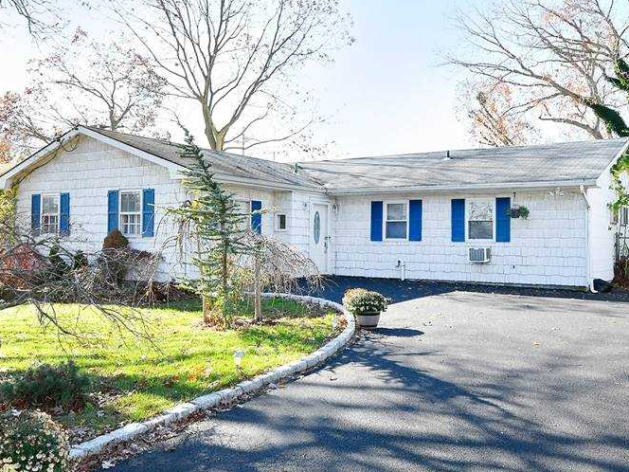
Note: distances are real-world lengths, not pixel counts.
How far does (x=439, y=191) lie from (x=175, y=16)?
18188 mm

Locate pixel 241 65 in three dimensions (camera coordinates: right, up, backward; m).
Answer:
(-3.73, 8.73, -29.69)

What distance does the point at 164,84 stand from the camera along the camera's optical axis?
29331 mm

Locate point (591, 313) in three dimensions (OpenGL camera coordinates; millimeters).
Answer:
(5572, -1552, -11135)

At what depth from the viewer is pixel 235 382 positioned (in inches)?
247

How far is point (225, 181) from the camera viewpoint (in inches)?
565

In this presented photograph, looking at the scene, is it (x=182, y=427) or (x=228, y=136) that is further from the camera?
(x=228, y=136)

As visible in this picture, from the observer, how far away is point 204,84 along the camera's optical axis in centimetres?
2982

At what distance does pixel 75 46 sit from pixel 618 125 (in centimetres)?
2310

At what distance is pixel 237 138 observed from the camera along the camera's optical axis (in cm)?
3095

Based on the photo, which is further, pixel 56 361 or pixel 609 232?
pixel 609 232

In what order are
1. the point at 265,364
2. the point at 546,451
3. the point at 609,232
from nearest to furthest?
the point at 546,451 < the point at 265,364 < the point at 609,232

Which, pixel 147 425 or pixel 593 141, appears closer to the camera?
pixel 147 425

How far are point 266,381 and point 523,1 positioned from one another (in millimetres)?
26886

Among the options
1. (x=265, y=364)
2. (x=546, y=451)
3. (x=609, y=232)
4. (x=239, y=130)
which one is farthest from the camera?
(x=239, y=130)

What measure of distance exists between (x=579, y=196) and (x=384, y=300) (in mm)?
7919

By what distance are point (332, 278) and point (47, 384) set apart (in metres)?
12.9

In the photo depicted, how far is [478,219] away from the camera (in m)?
16.4

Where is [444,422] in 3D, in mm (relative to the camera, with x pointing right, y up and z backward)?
(1182, -1684, -5090)

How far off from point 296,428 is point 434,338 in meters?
4.24

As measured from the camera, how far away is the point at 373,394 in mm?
5983

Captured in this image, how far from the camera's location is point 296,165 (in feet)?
71.2

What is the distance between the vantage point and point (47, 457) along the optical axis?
12.0ft
